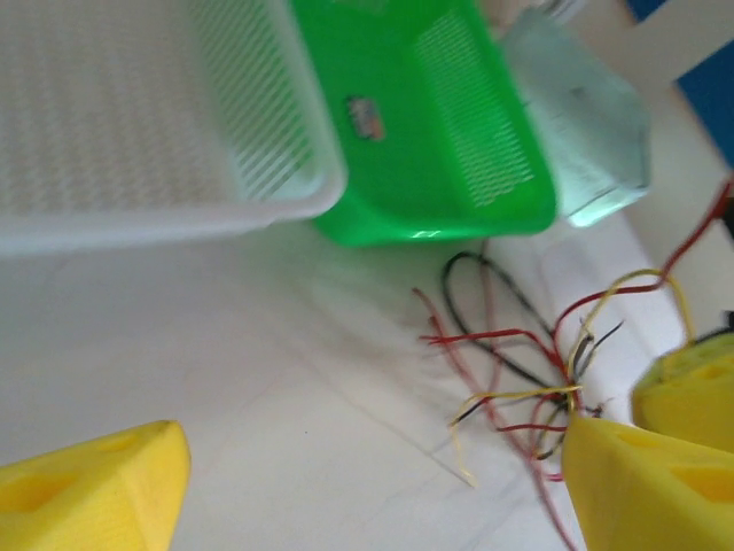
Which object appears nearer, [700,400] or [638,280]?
[700,400]

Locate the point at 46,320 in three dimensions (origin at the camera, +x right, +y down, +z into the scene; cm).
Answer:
(-19.8, 2.8, 27.5)

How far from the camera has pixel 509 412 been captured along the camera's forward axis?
0.429m

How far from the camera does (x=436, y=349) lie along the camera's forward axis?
415mm

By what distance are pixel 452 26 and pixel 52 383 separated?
52.6 cm

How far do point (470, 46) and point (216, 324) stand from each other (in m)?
0.414

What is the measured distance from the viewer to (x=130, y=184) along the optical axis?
0.328 meters

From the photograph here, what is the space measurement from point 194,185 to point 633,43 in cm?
74.2

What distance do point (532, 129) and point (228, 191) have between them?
1.013 feet

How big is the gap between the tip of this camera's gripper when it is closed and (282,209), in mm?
194

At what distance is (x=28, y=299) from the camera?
27.4 centimetres

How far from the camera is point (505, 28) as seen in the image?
31.41 inches

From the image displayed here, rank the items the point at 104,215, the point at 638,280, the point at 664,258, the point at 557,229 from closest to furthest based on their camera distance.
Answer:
the point at 104,215 → the point at 557,229 → the point at 638,280 → the point at 664,258

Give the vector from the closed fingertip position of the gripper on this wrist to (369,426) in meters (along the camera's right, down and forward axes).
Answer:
(0.000, 0.084, 0.260)

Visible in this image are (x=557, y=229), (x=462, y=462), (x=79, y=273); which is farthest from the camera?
(x=557, y=229)

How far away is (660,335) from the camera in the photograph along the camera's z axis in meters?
0.618

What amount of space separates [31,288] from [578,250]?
1.931 ft

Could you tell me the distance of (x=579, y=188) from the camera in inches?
22.43

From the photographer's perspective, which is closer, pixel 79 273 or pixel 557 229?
pixel 79 273

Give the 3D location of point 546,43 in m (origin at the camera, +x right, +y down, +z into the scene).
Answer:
(0.238, -0.309, 0.596)

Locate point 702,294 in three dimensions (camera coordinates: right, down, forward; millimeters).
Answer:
(525, 31, 700)

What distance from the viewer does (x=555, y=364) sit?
1.603 feet

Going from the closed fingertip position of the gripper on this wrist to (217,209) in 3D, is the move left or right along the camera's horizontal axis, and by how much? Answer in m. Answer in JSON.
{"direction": "left", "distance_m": 0.084}

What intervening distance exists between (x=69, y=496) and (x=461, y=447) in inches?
14.35

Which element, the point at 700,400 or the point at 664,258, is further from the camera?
the point at 664,258

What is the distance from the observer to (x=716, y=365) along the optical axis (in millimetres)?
178

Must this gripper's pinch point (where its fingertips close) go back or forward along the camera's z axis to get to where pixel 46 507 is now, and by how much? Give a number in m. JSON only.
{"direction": "back", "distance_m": 0.031}
